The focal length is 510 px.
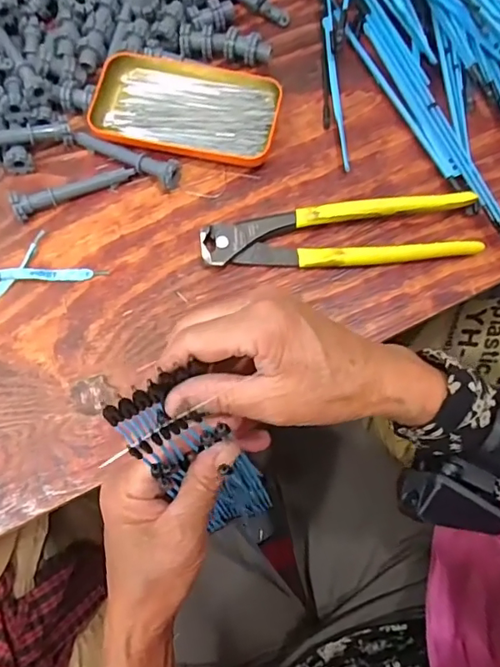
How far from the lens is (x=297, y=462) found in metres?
0.580

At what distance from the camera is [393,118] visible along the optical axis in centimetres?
42.1

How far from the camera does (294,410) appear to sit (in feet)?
0.897

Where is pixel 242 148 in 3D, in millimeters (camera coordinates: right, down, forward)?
(-6, -147, 409)

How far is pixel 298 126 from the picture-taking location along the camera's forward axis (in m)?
0.421

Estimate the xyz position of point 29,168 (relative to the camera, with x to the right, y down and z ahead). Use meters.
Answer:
(-0.175, -0.131, 0.408)

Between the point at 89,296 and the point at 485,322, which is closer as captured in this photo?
the point at 89,296

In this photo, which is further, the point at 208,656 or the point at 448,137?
the point at 208,656

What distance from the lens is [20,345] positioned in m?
0.377

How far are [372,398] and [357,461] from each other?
279 mm

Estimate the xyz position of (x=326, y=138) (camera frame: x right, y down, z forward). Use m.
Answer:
(0.062, -0.159, 0.419)

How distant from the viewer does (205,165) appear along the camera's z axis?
0.413m

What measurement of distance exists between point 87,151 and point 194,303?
0.159m

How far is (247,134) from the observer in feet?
1.356

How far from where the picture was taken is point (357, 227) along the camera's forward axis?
39.5 centimetres

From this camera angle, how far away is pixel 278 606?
21.93 inches

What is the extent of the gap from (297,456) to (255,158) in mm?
332

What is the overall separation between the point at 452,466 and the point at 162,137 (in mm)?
324

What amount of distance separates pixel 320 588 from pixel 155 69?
534mm

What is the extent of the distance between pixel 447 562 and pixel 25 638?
564 millimetres

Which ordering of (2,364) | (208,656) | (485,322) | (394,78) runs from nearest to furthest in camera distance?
(2,364) → (394,78) → (208,656) → (485,322)

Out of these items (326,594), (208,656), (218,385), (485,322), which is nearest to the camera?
(218,385)

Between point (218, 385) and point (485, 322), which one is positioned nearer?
point (218, 385)
